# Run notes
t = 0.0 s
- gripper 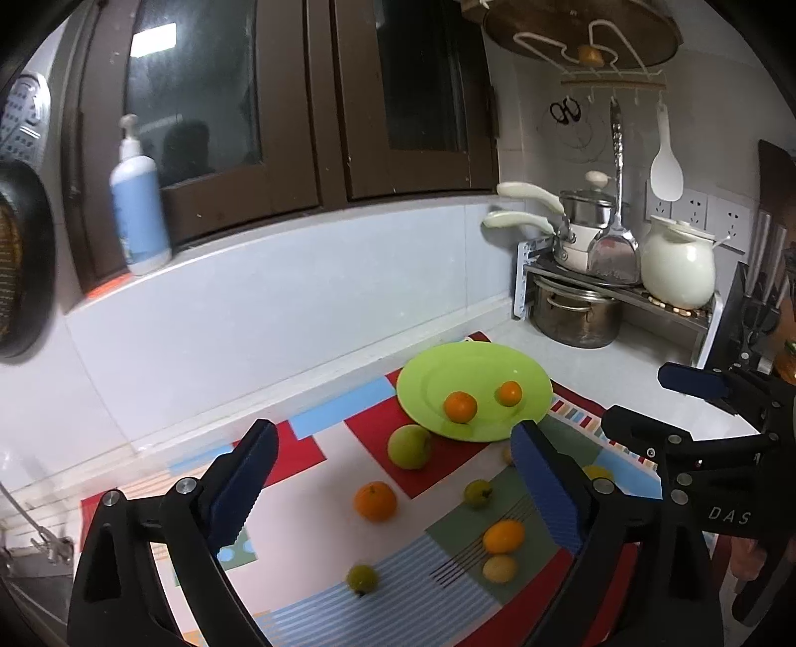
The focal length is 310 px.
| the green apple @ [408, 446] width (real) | 4.8 centimetres. |
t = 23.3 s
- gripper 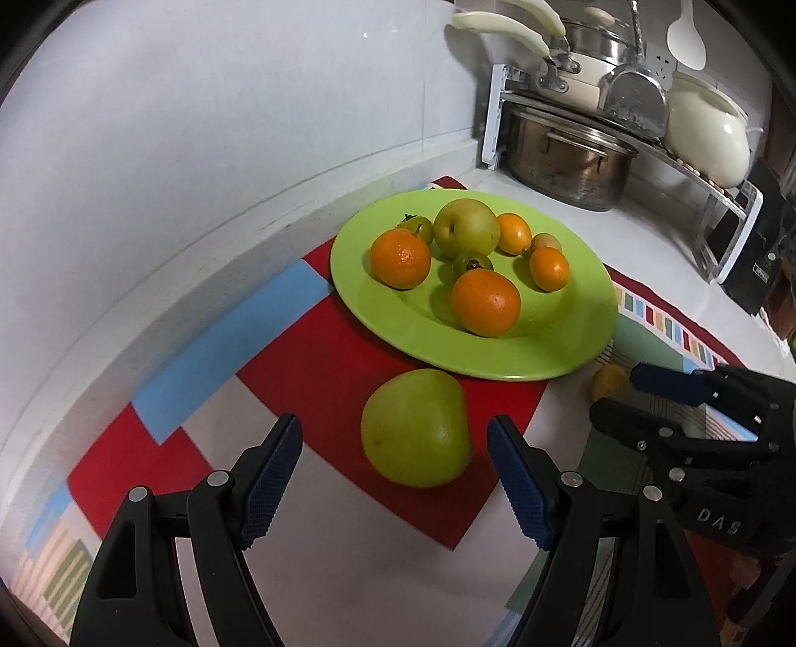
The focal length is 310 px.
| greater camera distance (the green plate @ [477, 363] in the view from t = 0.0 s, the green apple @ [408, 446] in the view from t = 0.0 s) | The green plate. |
